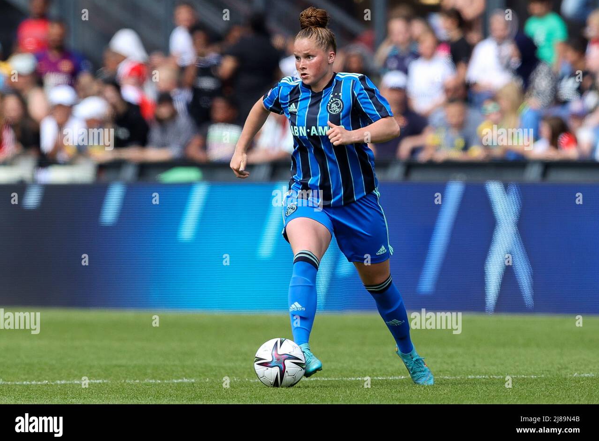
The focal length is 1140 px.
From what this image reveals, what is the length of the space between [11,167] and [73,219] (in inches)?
50.0

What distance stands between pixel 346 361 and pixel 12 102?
8.11m

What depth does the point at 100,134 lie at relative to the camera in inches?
573

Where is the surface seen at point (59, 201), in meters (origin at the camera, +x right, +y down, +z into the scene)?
(-2.74, -0.21, 13.07)

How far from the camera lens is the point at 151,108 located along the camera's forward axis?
15364mm

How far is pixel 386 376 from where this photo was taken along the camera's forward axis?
24.9 feet

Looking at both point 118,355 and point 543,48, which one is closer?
point 118,355

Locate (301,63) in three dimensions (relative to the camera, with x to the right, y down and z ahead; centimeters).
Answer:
(1, -92, 672)

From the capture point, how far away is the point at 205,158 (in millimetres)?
13701

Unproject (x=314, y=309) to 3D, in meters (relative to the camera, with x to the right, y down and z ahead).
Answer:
(0.08, 0.52, 6.65)

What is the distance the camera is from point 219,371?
7917 millimetres

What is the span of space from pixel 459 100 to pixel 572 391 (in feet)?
23.0

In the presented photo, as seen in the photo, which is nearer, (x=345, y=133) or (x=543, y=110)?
(x=345, y=133)

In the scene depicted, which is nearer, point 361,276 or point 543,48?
point 361,276

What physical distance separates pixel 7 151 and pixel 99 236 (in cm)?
255

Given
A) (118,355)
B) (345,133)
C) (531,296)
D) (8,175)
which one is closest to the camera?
(345,133)

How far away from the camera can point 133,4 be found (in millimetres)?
17497

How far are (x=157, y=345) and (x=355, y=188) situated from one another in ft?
11.8

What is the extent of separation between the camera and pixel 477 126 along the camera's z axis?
42.5ft

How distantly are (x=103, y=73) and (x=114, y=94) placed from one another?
57.9 inches

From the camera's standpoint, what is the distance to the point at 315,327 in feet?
36.9

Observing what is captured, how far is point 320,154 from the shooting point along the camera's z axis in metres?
6.89

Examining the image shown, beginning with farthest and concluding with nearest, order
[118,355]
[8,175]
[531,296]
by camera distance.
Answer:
1. [8,175]
2. [531,296]
3. [118,355]
